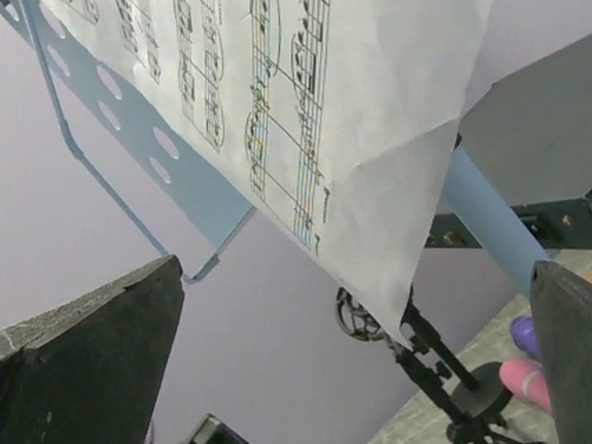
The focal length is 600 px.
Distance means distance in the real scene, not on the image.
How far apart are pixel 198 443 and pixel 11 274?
64.8 cm

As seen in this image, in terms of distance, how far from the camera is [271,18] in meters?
0.132

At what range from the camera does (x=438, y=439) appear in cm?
82.6

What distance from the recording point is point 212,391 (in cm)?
96.1

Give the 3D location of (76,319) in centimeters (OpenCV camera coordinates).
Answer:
(-3.5, 1.6, 10.5)

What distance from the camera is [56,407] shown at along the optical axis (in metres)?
0.096

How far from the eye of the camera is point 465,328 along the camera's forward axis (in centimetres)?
99.7

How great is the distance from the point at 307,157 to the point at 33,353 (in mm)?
79

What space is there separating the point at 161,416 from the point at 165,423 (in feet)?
0.041

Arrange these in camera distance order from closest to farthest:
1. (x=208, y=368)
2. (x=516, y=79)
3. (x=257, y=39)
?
(x=257, y=39) → (x=516, y=79) → (x=208, y=368)

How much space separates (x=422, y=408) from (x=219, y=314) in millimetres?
343

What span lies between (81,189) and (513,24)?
719 millimetres

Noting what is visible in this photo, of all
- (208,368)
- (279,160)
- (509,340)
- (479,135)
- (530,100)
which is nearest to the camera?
(279,160)

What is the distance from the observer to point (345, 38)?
4.58 inches

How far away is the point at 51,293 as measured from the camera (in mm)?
982

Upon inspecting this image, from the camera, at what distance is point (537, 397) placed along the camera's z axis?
686mm

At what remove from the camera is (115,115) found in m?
0.366

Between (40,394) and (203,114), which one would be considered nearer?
(40,394)

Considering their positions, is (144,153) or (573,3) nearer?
(144,153)

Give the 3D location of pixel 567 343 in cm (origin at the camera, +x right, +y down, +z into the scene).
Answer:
(5.3, 2.4, 11.2)

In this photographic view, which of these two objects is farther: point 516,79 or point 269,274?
point 269,274

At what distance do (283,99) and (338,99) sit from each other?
0.066ft

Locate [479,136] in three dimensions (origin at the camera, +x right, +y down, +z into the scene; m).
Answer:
(0.194, -0.090, 0.614)
